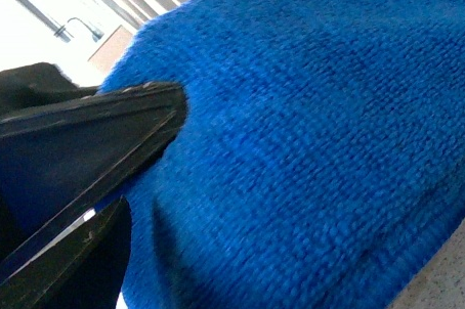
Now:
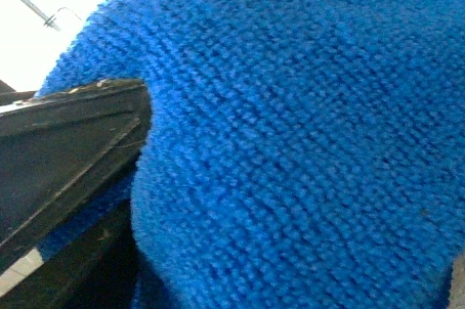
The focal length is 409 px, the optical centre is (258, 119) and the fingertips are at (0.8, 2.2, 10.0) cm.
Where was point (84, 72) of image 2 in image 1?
[135, 75]
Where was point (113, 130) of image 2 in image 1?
[155, 119]
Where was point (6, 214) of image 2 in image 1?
[74, 180]
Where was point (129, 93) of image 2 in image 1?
[168, 93]
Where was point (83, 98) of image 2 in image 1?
[134, 96]
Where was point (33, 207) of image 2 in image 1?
[96, 175]
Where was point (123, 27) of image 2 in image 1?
[168, 42]
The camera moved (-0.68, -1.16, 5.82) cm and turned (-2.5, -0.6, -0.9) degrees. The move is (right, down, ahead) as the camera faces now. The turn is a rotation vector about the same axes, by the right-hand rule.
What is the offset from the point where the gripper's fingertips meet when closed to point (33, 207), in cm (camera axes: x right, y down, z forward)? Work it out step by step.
In image 1: (96, 175)
Lens distortion: small
Corrected for the turn = (96, 175) rotated by (2.5, 0.6, 0.9) degrees = (101, 154)
Disparity in x = 101 − 33 = 68 px
Pixels from centre = 101 − 258 = -157 px
Depth = (focal length × move right − pixels from centre × move ahead) ÷ disparity = (409 × (-0.68) − (-157) × 5.82) ÷ 68 = (-278.12 − (-913.74)) ÷ 68 = 635.62 ÷ 68 = 9.3 cm
Right of the camera = (x − centre x) × depth ÷ focal length = (33 − 258) × 9.3 ÷ 409 = -5.1 cm
Down from the camera = (y − centre y) × depth ÷ focal length = (207 − 119) × 9.3 ÷ 409 = 2.0 cm
Offset = (right, down, depth) − fingertips = (-5.1, 2.0, 9.3) − (0.8, 2.2, 10.0) = (-5.9, -0.2, -0.7) cm
Would closing now pinch that exact spot? no
